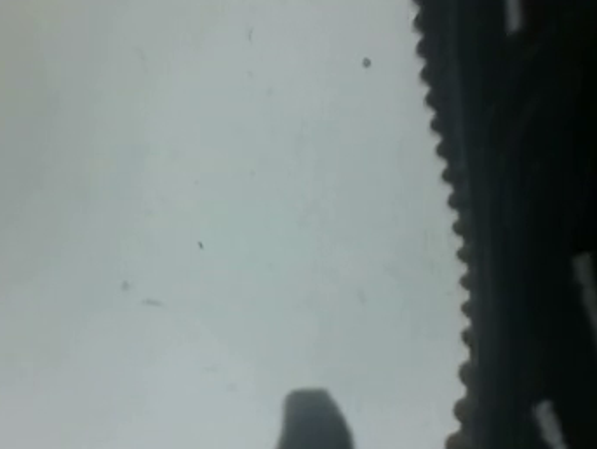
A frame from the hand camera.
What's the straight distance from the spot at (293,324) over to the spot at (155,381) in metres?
0.056

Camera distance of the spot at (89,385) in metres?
0.374

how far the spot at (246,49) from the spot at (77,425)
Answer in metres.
0.160

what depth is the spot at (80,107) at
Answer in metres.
0.398

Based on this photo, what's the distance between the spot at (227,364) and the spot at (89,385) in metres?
0.051

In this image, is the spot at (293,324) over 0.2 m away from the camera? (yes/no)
Yes

